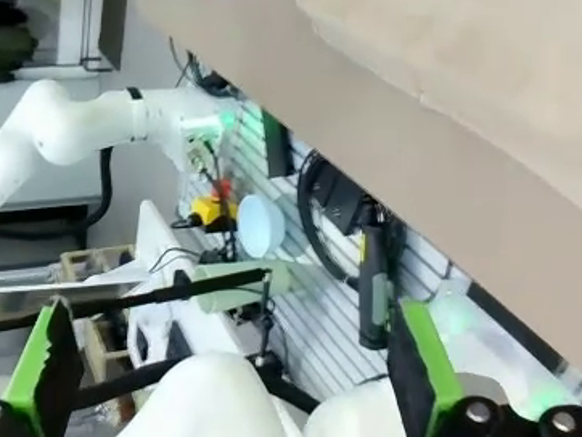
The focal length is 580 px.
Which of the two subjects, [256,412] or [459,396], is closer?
[459,396]

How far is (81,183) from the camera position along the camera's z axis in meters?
4.620

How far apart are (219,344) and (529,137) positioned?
890mm

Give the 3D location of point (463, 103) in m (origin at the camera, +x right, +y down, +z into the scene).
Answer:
(0.152, -0.097, 0.486)

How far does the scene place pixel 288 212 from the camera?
1.025 m

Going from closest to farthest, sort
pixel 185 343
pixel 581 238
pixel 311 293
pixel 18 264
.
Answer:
1. pixel 581 238
2. pixel 311 293
3. pixel 185 343
4. pixel 18 264

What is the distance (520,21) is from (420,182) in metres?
0.187

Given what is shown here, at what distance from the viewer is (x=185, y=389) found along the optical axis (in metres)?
0.497

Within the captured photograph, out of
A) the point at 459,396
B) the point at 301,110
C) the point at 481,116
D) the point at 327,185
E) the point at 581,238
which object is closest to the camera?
the point at 459,396

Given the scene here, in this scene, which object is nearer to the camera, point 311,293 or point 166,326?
point 311,293

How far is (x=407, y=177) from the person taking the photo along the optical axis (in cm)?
56.8

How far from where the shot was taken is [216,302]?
3.143 ft

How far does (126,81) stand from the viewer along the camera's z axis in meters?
3.922

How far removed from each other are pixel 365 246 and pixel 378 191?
0.194 metres

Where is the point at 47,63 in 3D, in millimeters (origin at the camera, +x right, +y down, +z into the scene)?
(-1984, -1259, 4362)

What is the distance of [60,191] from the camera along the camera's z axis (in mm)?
4560

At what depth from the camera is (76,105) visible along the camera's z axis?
3.374ft

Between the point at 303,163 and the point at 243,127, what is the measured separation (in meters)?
0.239

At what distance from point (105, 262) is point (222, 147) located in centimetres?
270.5

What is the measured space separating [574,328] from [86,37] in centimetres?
467.6

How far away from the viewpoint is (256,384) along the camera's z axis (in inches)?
20.86

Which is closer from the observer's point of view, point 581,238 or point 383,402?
point 581,238

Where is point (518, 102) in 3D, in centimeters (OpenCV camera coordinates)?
(17.5, -8.5, 41.7)
